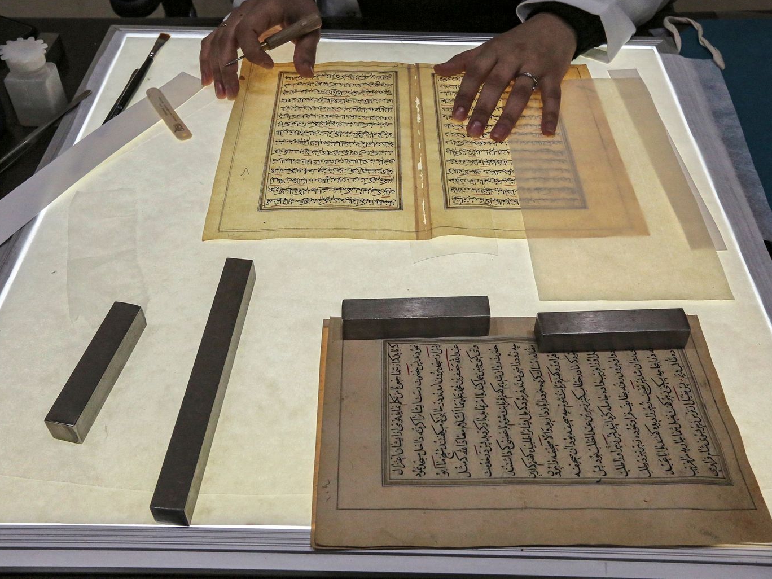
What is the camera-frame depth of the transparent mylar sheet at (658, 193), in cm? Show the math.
Edges: (625, 72), (625, 300)
True size parallel to the image plane ≈ 28.5 cm
Size in pixels = 300 - 72 = 228 px
Focal length ≈ 650 px
Depth = focal length · true size / size in pixels = 650 · 28.5 / 228 = 81.2 cm
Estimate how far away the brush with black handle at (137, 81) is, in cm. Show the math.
Edges: (163, 32), (107, 122)
True size parallel to the image plane ≈ 16.4 cm
Size in pixels = √((163 - 107)² + (122 - 32)²) = 106 px
Depth = focal length · true size / size in pixels = 650 · 16.4 / 106 = 100.6 cm
